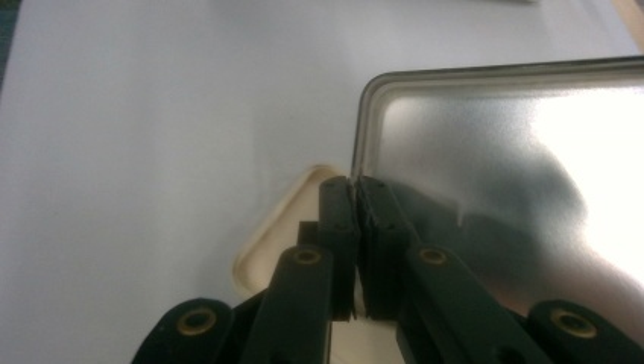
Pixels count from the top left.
### Determine the distance from the point at (x=447, y=243) to the cream board at (x=277, y=231). A rough figure will do.
I get 9 cm.

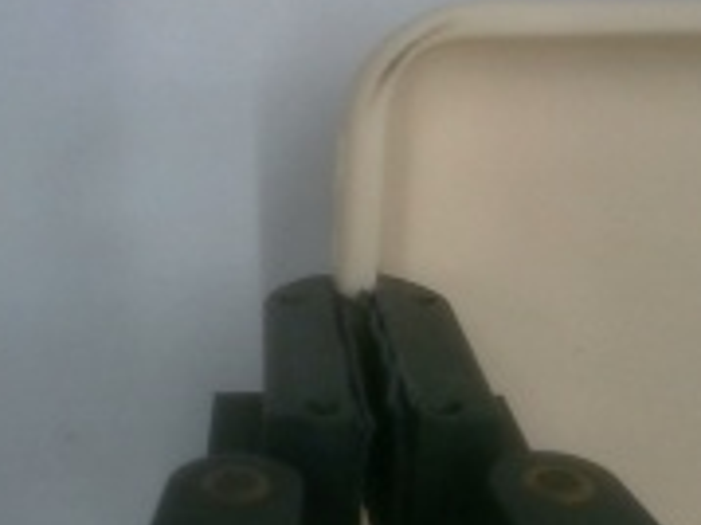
### Determine the distance from the point at (x=72, y=193) to the point at (x=699, y=491). A rough figure will do.
I get 10 cm.

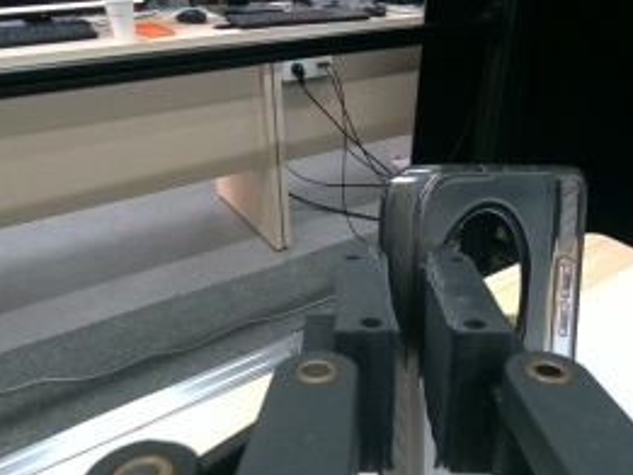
### Determine the distance from the point at (x=86, y=352) to the point at (x=187, y=42). A rough figure will do.
I get 93 cm.

